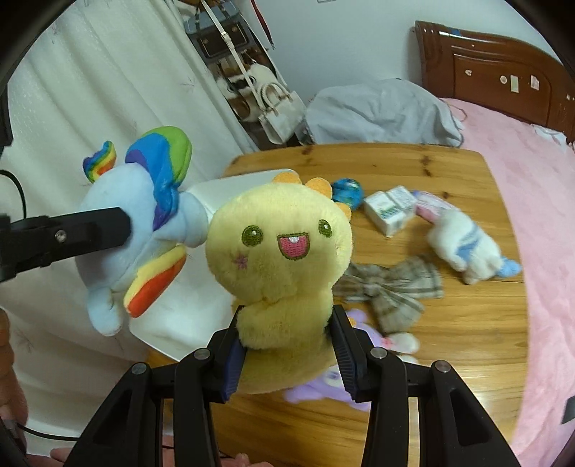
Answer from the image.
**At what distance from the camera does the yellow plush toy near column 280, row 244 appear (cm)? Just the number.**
9.0

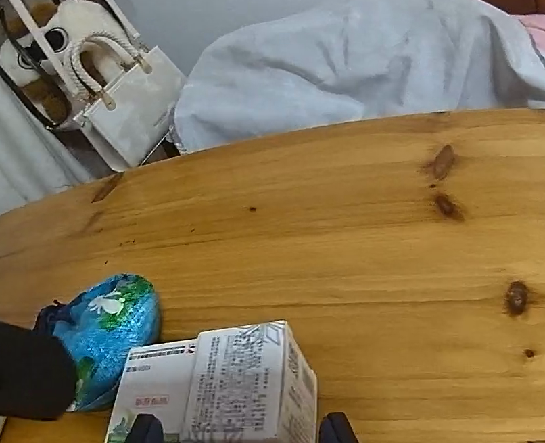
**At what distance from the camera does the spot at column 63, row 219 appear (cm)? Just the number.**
33.8

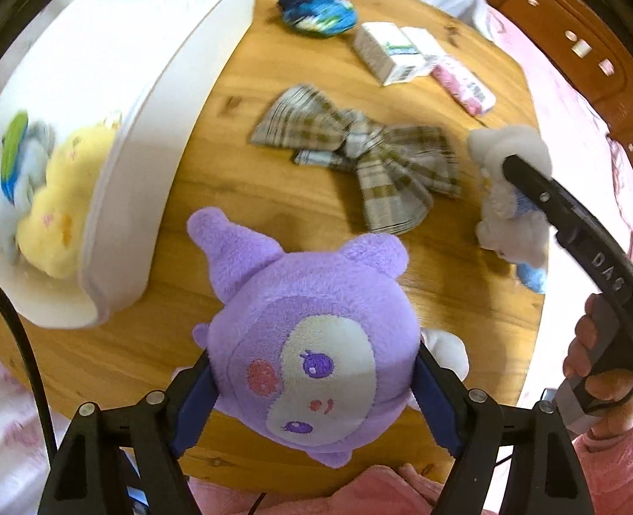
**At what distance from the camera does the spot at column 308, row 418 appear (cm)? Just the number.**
8.6

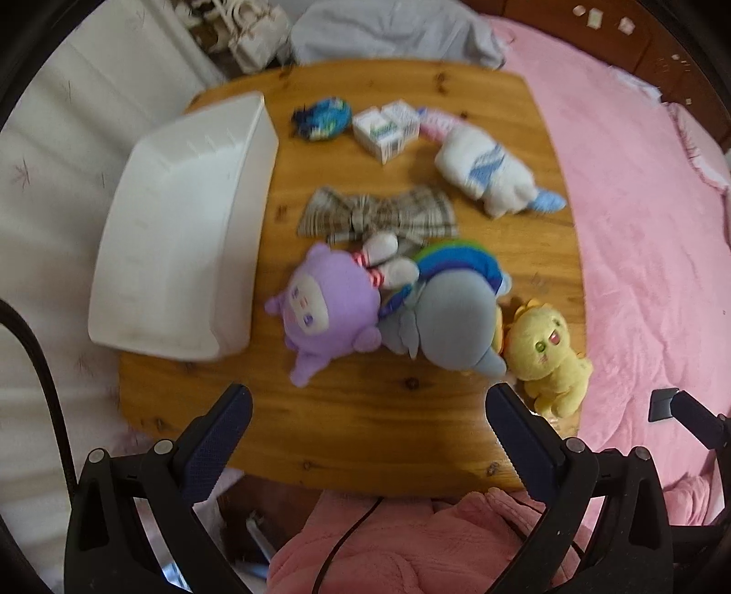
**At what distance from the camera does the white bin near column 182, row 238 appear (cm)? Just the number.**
33.7

